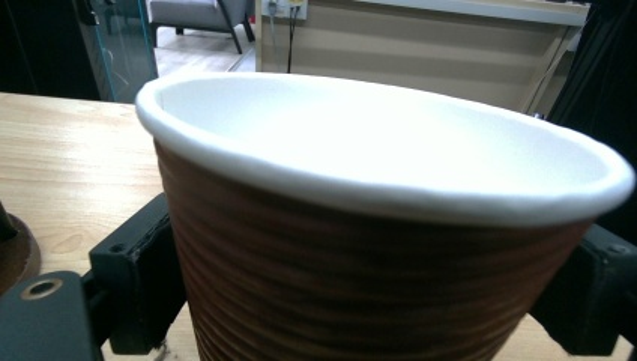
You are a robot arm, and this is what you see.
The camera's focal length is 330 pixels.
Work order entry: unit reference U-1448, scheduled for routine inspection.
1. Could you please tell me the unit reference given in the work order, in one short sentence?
The unit reference is U-1448.
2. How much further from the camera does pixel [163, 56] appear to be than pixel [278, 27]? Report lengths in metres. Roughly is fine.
1.4
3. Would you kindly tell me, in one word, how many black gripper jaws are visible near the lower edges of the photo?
Two
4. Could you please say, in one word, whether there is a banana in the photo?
No
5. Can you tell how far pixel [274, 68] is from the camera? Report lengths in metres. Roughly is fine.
1.3
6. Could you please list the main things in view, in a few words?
A brown cup, a wooden tabletop and a grey chair.
